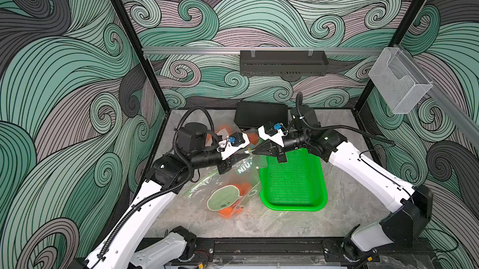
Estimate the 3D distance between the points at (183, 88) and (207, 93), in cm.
14.0
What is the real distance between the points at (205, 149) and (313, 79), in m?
0.812
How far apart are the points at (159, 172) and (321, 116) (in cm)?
98.5
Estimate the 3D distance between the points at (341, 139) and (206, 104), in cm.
89.8
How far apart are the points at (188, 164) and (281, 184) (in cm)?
56.0
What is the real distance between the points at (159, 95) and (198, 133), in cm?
82.2
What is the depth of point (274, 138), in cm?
56.7
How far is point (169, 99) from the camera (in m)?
1.227
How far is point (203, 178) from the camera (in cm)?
61.8
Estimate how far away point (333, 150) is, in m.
0.511
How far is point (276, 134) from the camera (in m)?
0.560
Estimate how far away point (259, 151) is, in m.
0.639
